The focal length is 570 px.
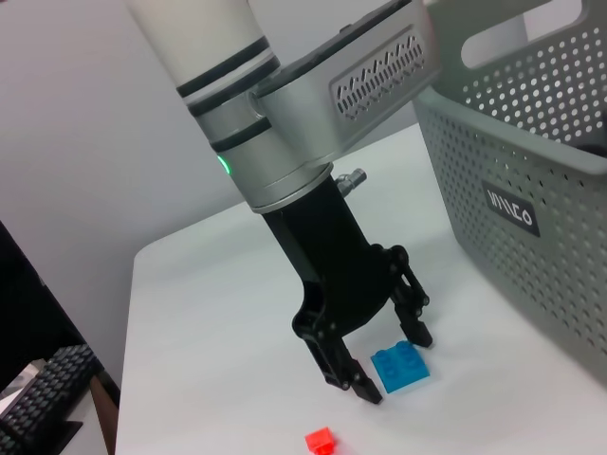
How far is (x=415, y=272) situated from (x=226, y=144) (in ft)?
0.865

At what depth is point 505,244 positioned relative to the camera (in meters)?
0.371

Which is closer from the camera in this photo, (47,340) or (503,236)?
(503,236)

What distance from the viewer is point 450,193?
1.490 ft

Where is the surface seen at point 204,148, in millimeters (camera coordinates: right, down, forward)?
(-143, -111, 784)

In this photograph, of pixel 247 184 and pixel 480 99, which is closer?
pixel 247 184

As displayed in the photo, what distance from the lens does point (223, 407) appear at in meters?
0.452

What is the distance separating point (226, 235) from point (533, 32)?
53.6 cm

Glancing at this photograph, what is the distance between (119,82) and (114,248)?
0.750ft

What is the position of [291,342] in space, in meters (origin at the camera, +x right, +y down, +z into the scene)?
(-0.015, 0.096, 0.489)

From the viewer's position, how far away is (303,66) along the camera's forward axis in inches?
10.76

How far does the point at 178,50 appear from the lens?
0.279 m

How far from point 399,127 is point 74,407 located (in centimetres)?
66.7

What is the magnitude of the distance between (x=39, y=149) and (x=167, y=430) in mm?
441

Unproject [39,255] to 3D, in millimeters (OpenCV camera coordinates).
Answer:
(-364, 35, 781)

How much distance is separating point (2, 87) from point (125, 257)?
0.265m

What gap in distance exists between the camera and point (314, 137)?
11.30 inches

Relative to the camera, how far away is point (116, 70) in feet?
2.344

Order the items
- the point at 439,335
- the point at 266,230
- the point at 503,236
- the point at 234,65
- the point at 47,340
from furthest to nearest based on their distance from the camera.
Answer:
the point at 47,340 > the point at 266,230 > the point at 439,335 > the point at 503,236 > the point at 234,65

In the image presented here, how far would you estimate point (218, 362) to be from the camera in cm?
50.3

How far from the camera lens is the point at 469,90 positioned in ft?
1.642

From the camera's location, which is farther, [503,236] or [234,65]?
[503,236]

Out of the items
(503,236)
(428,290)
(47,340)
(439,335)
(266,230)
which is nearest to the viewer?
(503,236)
